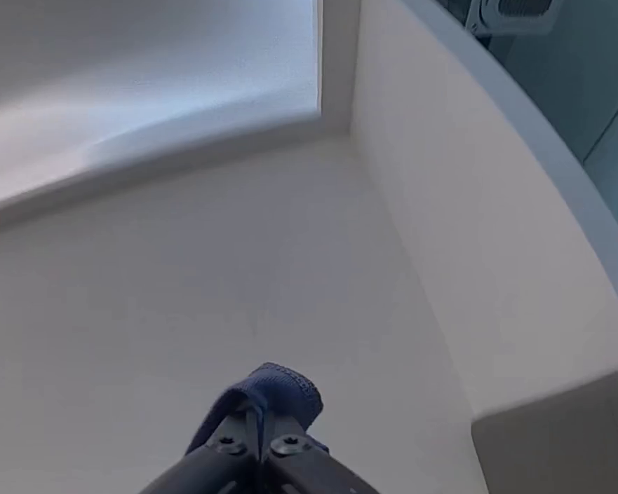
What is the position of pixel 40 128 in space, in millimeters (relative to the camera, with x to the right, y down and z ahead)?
(-1269, -572, 1554)

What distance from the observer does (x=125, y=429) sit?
4.051 ft

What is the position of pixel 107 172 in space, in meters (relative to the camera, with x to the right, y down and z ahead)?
(-0.921, -0.348, 1.655)

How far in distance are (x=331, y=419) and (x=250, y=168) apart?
3.746 feet

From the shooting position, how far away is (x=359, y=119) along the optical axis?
1733 mm

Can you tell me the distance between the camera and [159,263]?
61.59 inches

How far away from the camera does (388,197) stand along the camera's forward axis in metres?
1.656

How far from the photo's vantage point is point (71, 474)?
1.130m

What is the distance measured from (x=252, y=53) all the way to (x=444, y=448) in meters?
1.797

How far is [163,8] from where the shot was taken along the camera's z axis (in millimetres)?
1340

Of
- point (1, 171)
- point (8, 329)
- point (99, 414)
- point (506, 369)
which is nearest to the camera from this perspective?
point (506, 369)

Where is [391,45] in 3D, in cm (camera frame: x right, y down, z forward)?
(28.8, -67.5, 121.9)

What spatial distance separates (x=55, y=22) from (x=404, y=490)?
214.7cm

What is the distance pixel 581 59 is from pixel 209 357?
13.370 feet

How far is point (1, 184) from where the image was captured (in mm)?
1615

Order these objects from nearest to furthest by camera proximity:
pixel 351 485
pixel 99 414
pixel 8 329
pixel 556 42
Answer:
pixel 351 485
pixel 99 414
pixel 8 329
pixel 556 42

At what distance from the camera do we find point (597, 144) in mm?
3434

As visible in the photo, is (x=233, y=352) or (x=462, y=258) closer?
(x=462, y=258)

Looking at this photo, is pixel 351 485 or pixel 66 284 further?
pixel 66 284

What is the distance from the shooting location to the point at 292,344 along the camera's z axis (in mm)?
1409

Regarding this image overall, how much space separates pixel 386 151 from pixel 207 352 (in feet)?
3.387

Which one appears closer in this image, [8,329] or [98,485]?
[98,485]

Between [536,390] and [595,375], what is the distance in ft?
0.802
